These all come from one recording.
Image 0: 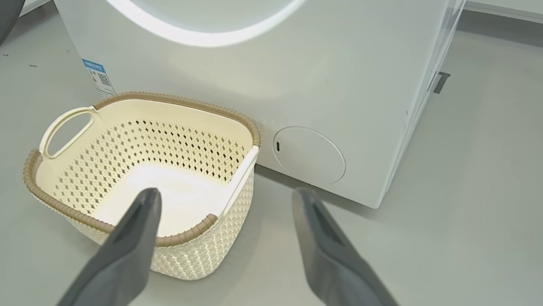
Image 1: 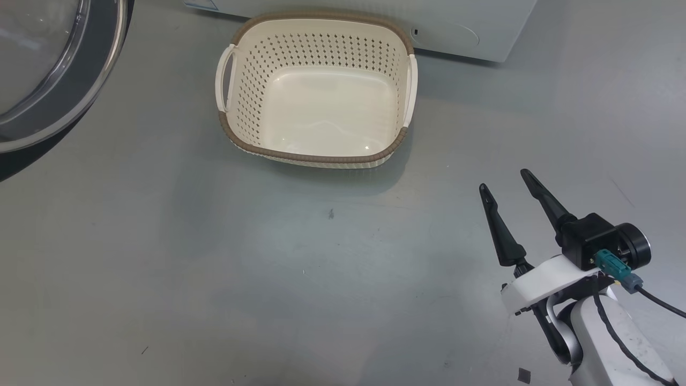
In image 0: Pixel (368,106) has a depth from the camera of 0.405 m.
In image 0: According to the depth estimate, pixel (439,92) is 0.736 m from the camera.
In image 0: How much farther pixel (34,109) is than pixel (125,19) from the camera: 0.271 m.
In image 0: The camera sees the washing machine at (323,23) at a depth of 0.368 m.
